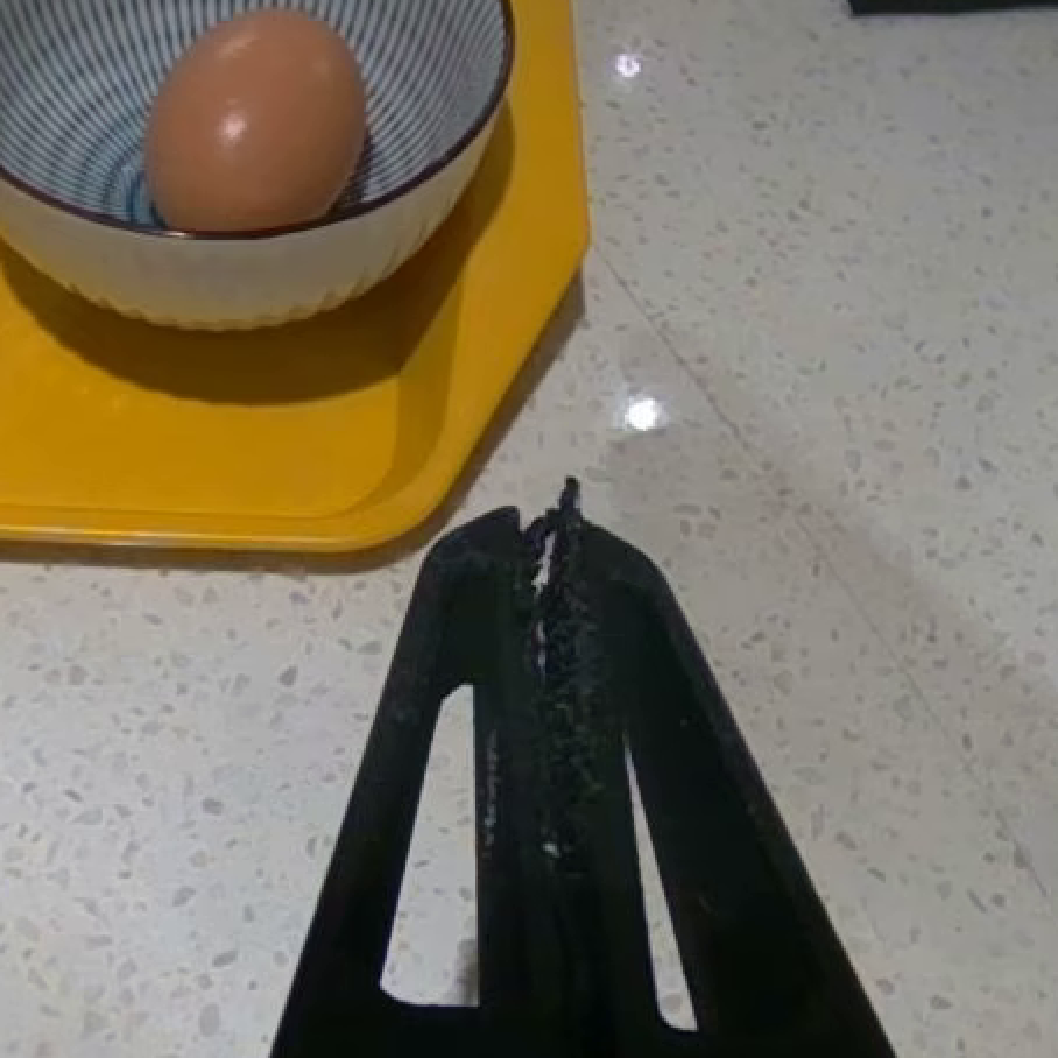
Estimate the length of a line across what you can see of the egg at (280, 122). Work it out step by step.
Real size ~ 4.3 cm
Edge pixels: (150, 122), (367, 122)
Apparent size = 367 - 150 = 217 px
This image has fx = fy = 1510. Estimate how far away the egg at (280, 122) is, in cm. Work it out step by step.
Depth = focal length * real size / apparent size = 1510 * 4.3 / 217 = 29.9 cm
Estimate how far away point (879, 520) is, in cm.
31.5
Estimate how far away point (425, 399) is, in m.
0.31
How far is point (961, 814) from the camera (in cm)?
28.5
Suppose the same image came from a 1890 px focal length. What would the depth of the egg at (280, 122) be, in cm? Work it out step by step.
Depth = focal length * real size / apparent size = 1890 * 4.3 / 217 = 37.5 cm
